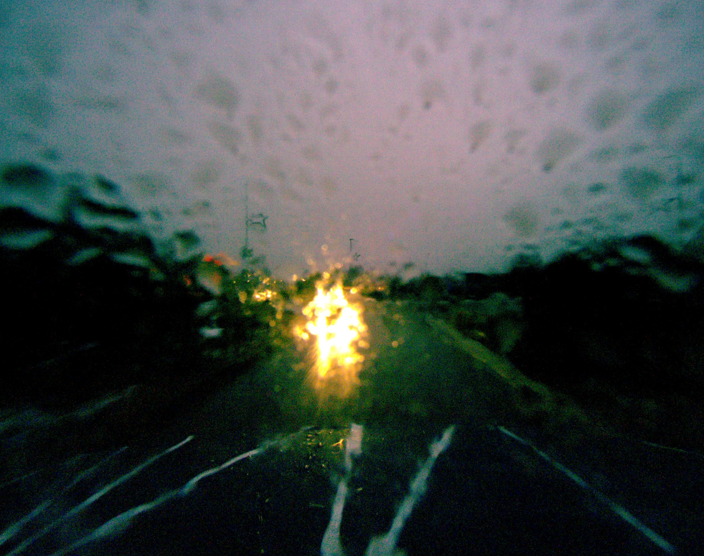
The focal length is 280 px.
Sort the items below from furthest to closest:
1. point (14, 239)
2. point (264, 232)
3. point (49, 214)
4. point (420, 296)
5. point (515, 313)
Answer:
point (420, 296)
point (264, 232)
point (49, 214)
point (14, 239)
point (515, 313)

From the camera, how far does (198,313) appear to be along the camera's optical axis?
1142 cm

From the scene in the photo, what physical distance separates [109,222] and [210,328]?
8.61 meters

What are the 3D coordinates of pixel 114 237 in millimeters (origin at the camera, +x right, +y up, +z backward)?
(-10959, 1846, -13310)

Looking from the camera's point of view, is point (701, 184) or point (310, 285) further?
point (310, 285)

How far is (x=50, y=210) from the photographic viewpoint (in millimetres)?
12638

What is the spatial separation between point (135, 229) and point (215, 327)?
7543mm

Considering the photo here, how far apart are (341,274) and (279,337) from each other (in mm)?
46943

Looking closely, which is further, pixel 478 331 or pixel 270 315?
pixel 270 315

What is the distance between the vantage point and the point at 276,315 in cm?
1432

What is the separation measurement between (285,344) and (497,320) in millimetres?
6106

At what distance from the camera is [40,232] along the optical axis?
11.6m

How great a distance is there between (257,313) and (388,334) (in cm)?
518

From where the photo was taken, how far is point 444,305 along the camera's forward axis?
63.5 ft

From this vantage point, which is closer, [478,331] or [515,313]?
[515,313]

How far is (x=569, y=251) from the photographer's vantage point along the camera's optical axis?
13.4ft

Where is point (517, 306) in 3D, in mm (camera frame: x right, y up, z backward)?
(2658, -464, -4390)

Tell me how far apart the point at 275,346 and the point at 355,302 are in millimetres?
16305

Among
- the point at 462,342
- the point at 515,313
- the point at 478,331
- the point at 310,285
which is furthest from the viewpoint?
the point at 310,285

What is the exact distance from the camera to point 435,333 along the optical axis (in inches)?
348

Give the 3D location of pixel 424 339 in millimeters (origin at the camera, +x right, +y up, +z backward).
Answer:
(2131, -1813, -8037)

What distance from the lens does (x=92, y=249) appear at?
47.3 ft

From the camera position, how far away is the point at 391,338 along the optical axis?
838 centimetres
